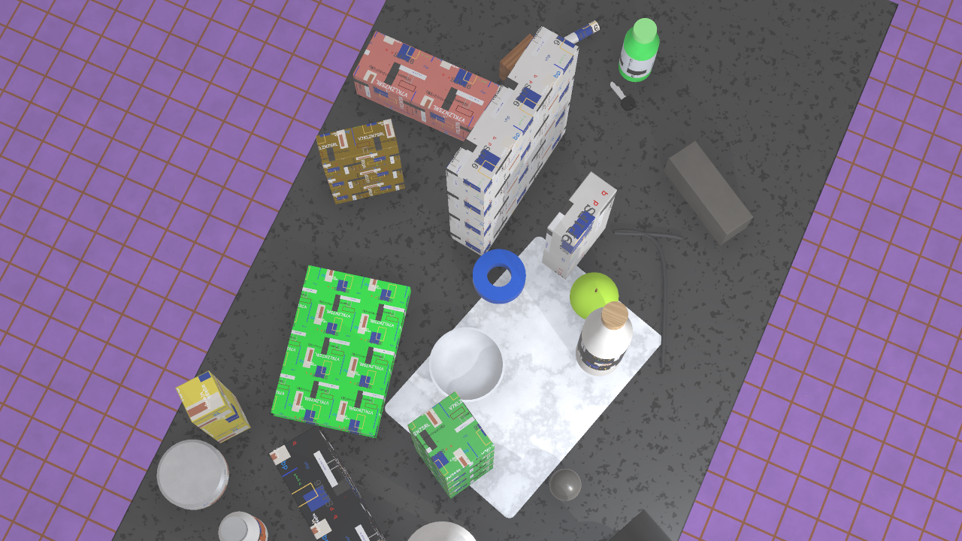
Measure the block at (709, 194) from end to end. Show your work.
Real size ≈ 13.1 cm
Opposite edges: (677, 151), (737, 232)
Size in the image = √((737 - 677)² + (232 - 151)²) = 101 px
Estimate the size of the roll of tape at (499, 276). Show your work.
Real size ≈ 7.1 cm
Opposite edges: (499, 249), (499, 303)
Size in the image = 303 - 249 = 54 px
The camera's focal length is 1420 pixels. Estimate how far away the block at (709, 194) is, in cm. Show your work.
Distance = focal length × real size / size in the image = 1420 × 13.1 / 101 = 184.2 cm
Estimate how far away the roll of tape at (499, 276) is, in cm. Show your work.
Distance = focal length × real size / size in the image = 1420 × 7.1 / 54 = 186.7 cm
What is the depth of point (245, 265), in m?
2.670
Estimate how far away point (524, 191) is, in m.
1.874
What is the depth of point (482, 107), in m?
1.844
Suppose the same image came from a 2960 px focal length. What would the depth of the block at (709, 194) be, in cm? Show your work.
Distance = focal length × real size / size in the image = 2960 × 13.1 / 101 = 383.9 cm
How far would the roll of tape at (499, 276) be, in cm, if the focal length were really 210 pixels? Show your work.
Distance = focal length × real size / size in the image = 210 × 7.1 / 54 = 27.6 cm
